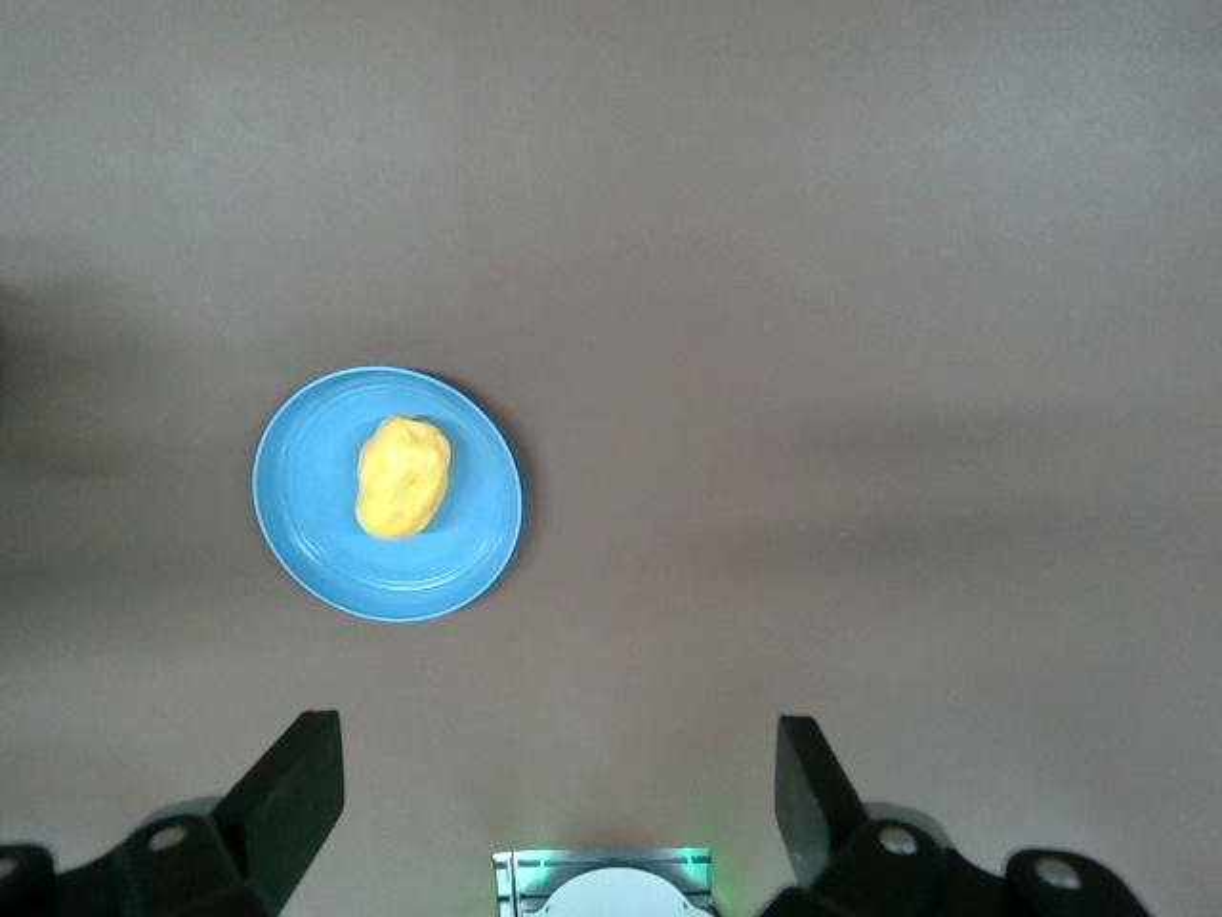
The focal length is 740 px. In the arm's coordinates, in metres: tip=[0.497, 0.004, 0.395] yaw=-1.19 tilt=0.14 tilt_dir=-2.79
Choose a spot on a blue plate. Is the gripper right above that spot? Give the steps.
Blue plate: pixel (417, 577)
Going straight down, the gripper lands at: (597, 407)
Offset right in the picture ≈ -0.142 m
Offset up in the picture ≈ -0.132 m
Picture right, in the arm's axes = (cos(yaw), sin(yaw)) = (cos(-1.19), sin(-1.19)) = (0.372, -0.928)
Picture up, in the arm's axes = (-sin(yaw), cos(yaw)) = (0.928, 0.372)
Move = offset right * picture right + offset up * picture up = -0.142 * (0.372, -0.928) + (-0.132) * (0.928, 0.372) = (-0.175, 0.083) m
New position = tip + move = (0.497, 0.004) + (-0.175, 0.083) = (0.322, 0.087) m
Distance to move = sqrt((-0.175)^2 + 0.083^2) = 0.194 m
Lined up (within 0.02 m)? 0.194 >= 0.02, so no
